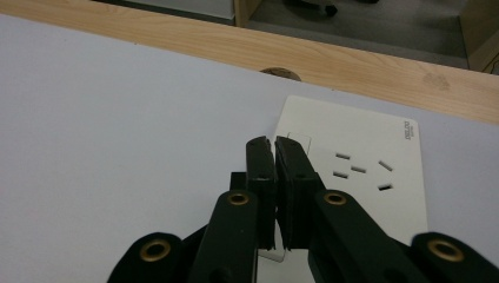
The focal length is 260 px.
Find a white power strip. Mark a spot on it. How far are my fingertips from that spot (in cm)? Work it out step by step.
Where the fingertips would meet: at (269, 156), depth ~ 11.2 cm
White power strip: at (376, 177), depth ~ 13.7 cm
Ahead = object depth - fingertip depth = 13.7 - 11.2 = 2.5 cm
Right of the fingertips ~ 6.0 cm
Down from the fingertips ~ 1.3 cm
Distance = sqrt(ahead**2 + right**2 + down**2) = sqrt(2.5**2 + 6.0**2 + 1.3**2) = 6.6 cm
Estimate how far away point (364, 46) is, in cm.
135.0
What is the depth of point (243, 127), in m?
0.192
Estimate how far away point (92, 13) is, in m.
0.347
